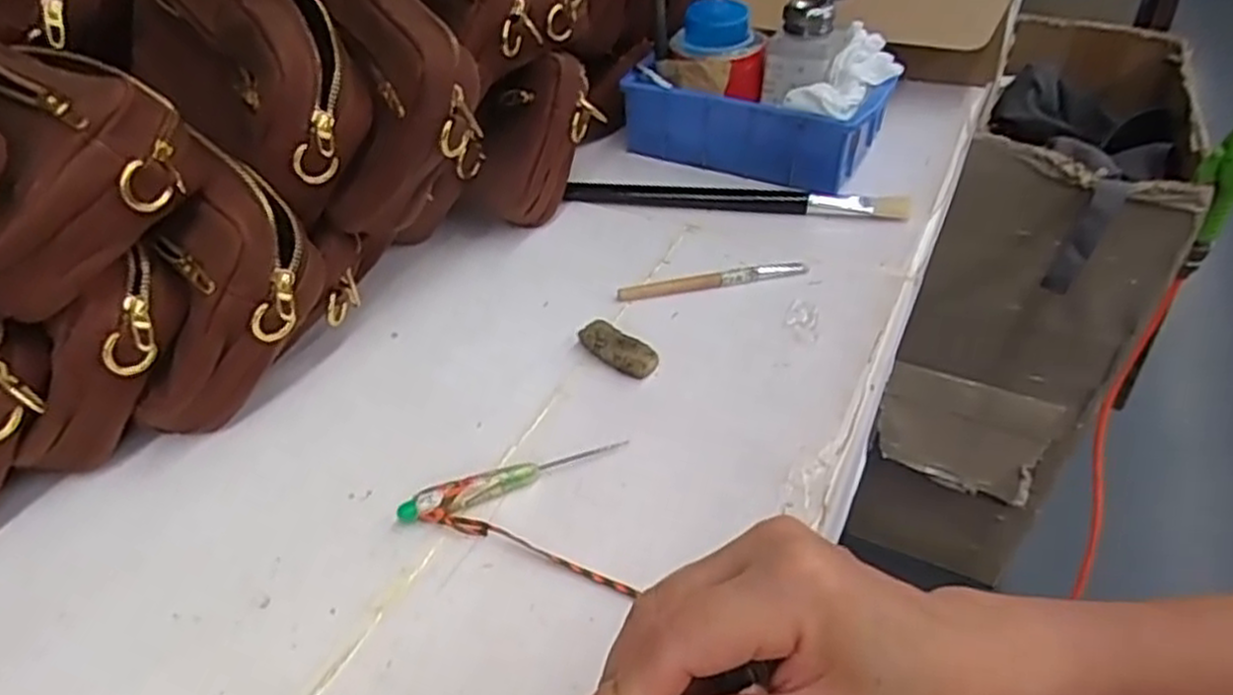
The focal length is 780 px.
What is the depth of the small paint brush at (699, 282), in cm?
52.2
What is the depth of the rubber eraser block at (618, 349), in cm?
46.6
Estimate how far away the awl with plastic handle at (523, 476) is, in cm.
39.1
